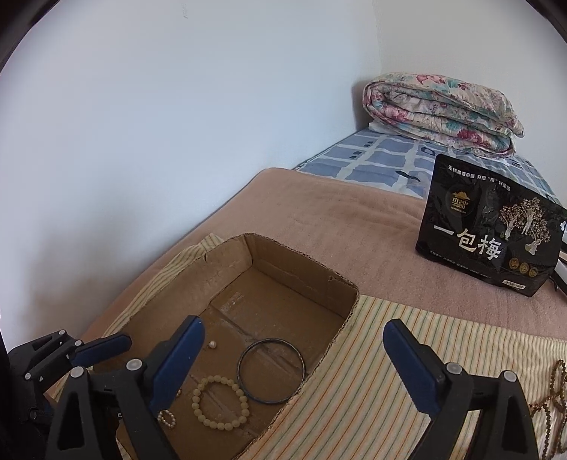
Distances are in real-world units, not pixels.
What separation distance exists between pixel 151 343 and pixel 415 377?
265 mm

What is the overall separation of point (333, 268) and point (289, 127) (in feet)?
1.502

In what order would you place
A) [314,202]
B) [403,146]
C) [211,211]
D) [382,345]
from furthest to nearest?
[403,146] > [211,211] > [314,202] > [382,345]

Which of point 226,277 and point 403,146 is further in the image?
point 403,146

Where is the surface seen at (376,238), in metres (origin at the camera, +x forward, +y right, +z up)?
(0.344, 0.146, -0.012)

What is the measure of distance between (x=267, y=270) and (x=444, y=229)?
9.71 inches

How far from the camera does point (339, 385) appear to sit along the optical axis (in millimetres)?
179

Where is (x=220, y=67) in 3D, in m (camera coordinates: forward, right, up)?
(0.374, -0.130, 0.335)

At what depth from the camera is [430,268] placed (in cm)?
27.7

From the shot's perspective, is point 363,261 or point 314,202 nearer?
point 363,261

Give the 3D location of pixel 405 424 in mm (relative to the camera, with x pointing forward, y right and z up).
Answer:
(130, 111, -174)

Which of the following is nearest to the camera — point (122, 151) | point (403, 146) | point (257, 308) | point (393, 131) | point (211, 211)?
point (257, 308)

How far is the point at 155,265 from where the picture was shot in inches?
14.11

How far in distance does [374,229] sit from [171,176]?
0.367 meters

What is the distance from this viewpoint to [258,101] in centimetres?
48.7

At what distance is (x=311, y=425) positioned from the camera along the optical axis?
0.495 ft

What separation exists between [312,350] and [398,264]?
6.89 inches

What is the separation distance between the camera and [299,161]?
0.692m

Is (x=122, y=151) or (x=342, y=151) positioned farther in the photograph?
(x=342, y=151)

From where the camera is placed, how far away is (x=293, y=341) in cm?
22.1

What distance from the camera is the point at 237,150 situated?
1.601ft

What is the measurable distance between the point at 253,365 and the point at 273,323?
0.054 meters

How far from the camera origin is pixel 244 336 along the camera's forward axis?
231 mm
